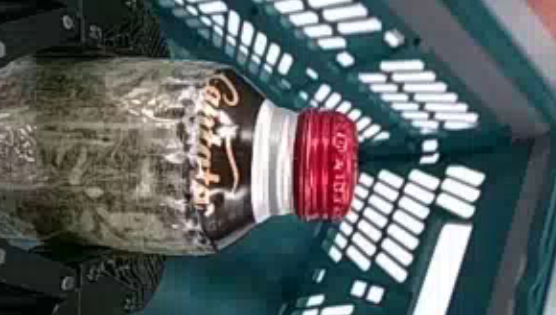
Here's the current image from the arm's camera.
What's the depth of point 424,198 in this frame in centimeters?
35 cm
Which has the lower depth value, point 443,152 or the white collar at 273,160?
The white collar at 273,160
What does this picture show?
A gripper holds a clear bottle with a red cap and a dark label on its side, in front of a teal plastic basket with slotted walls.
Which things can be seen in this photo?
A bottle, a slotted teal basket and black gripper fingers.
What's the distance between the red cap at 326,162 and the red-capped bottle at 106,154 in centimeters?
8 cm
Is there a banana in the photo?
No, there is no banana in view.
